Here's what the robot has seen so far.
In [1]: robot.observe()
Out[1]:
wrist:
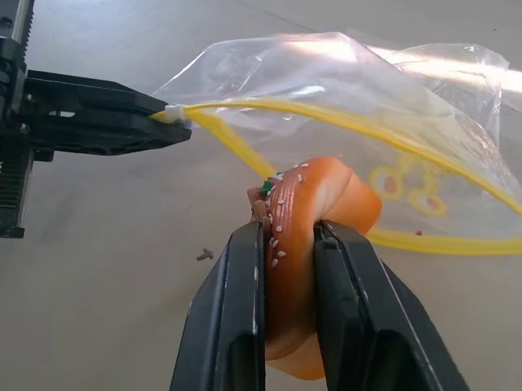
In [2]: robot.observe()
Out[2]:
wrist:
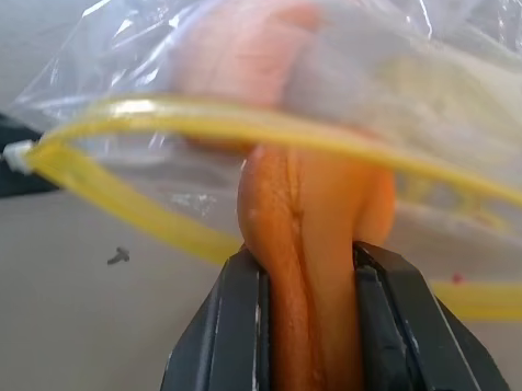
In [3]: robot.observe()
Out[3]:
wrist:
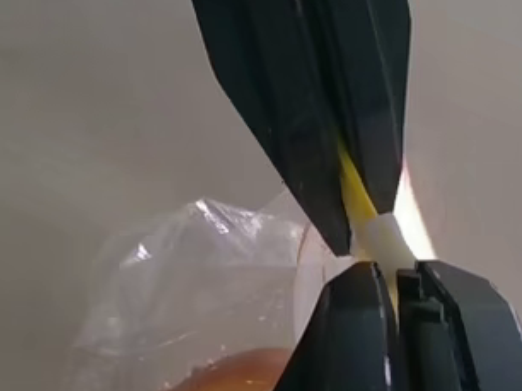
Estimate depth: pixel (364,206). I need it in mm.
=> 119
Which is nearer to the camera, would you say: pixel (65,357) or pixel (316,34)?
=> pixel (316,34)
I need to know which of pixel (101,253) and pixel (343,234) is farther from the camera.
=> pixel (101,253)
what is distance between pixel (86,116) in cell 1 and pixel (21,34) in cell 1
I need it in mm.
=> 39
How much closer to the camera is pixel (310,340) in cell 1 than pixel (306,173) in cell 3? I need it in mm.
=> 46
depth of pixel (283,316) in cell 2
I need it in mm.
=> 67
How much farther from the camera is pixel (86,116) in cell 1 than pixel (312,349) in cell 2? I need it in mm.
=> 82
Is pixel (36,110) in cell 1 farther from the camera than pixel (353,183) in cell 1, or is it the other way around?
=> pixel (36,110) in cell 1
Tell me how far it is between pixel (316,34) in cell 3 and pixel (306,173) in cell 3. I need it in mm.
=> 24
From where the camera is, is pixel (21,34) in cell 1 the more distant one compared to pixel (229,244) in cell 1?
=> Yes
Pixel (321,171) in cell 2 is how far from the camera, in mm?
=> 83
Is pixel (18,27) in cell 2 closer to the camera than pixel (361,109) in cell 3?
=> No
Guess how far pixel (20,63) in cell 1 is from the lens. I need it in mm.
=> 128
